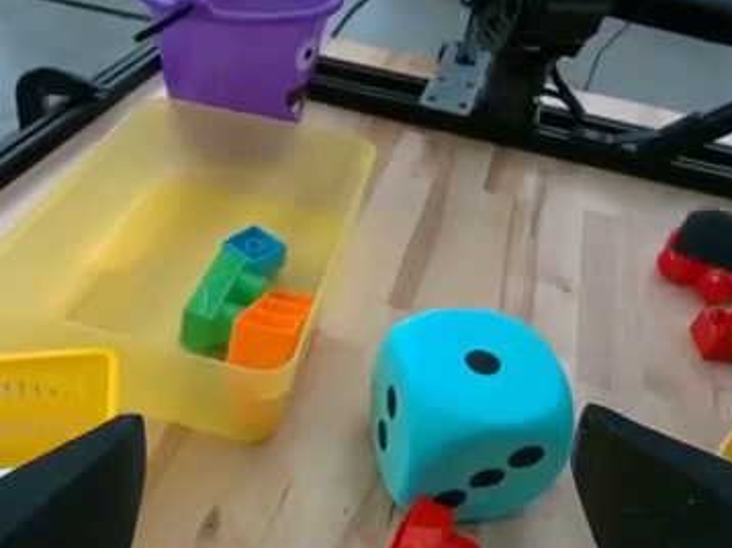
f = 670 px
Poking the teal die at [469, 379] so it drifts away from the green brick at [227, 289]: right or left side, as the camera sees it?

left

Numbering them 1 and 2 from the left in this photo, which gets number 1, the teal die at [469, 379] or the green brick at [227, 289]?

the green brick

